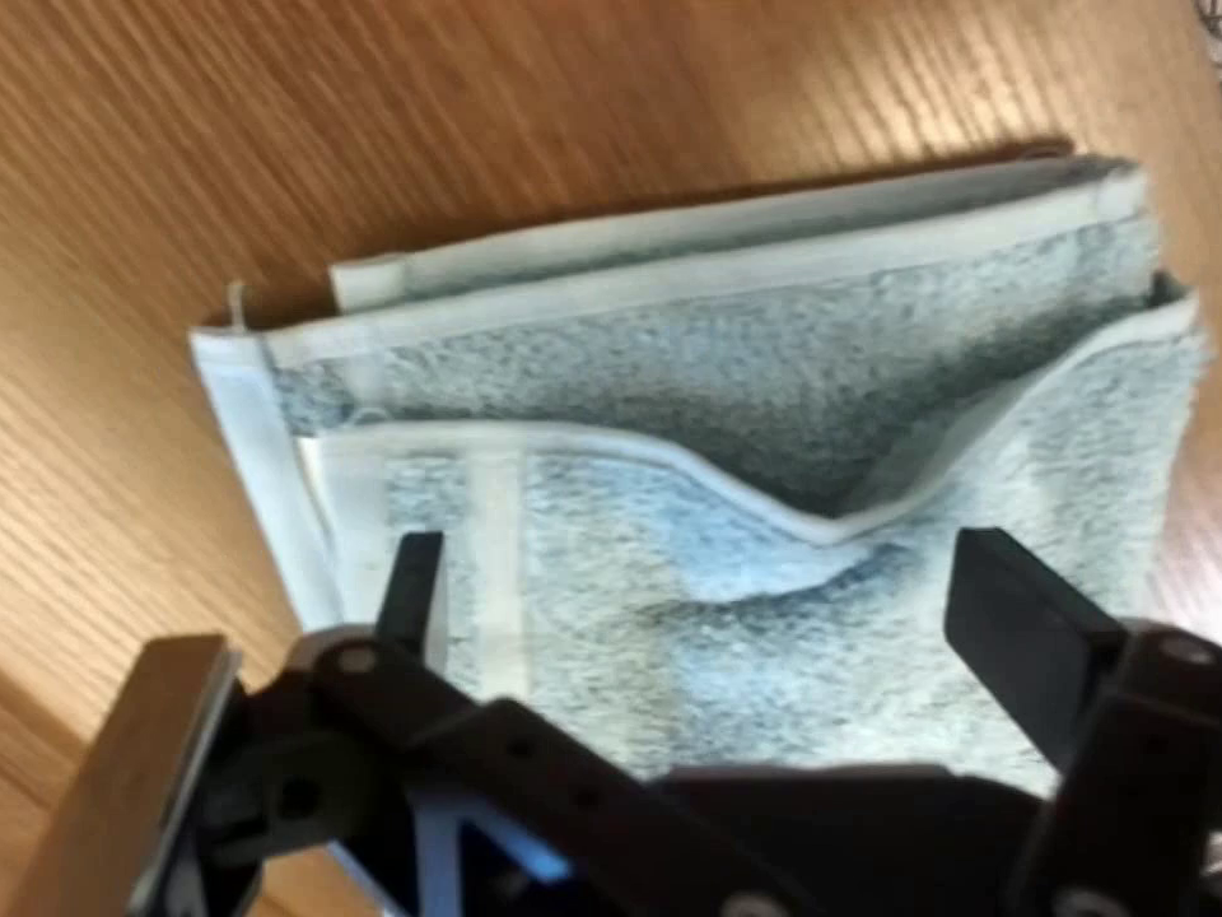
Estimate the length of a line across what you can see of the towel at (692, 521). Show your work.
Physical size ~ 17.9 cm
Opposite edges: (284, 577), (1172, 456)
Apparent size = sqrt((1172 - 284)**2 + (577 - 456)**2) = 896 px
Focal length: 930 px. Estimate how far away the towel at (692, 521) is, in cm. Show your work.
Depth = focal length * physical size / apparent size = 930 * 17.9 / 896 = 18.6 cm
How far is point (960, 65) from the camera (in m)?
0.156
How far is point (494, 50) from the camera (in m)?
0.156
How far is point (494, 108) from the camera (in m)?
0.160
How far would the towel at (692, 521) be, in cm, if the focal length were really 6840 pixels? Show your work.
Depth = focal length * physical size / apparent size = 6840 * 17.9 / 896 = 136.6 cm
